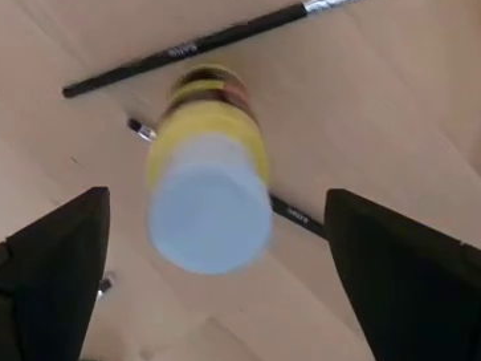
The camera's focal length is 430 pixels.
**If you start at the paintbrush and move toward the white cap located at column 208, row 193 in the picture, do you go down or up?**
down

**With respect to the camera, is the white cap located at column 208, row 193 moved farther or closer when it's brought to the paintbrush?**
farther

